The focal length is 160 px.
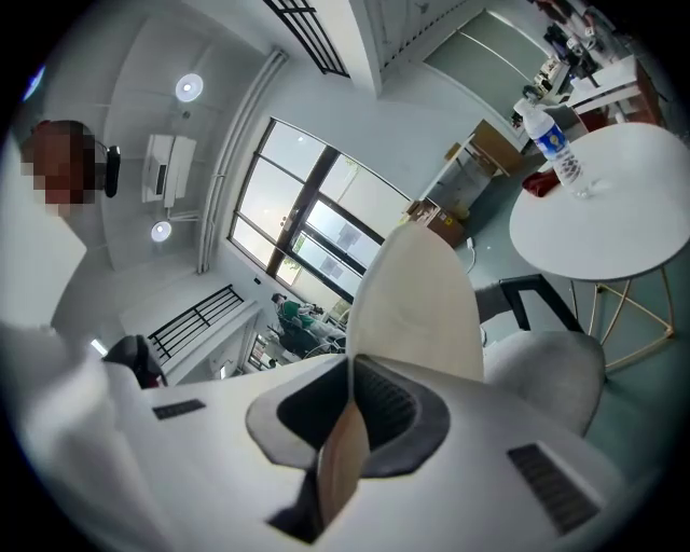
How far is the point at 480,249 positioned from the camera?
1400mm

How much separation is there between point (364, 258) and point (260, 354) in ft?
19.028

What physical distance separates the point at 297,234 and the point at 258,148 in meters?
2.358

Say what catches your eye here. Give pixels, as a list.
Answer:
- cushion [418,301]

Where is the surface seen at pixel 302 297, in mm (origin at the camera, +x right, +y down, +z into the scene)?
(-1267, 593, 4227)

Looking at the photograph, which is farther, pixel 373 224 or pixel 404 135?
pixel 373 224

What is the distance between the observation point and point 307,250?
3.713 metres

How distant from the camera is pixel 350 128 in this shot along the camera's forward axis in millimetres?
2322

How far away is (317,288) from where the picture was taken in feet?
13.202

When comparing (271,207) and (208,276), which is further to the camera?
(208,276)

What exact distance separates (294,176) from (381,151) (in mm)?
1865

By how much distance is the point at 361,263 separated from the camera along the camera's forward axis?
11.567 feet

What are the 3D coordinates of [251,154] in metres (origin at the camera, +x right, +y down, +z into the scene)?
(-2.326, -2.842, 3.011)

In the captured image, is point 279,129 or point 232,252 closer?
point 279,129

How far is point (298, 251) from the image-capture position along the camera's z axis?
377.8cm

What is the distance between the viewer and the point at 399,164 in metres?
2.391

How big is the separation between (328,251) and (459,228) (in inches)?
101.35

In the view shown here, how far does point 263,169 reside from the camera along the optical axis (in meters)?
3.211
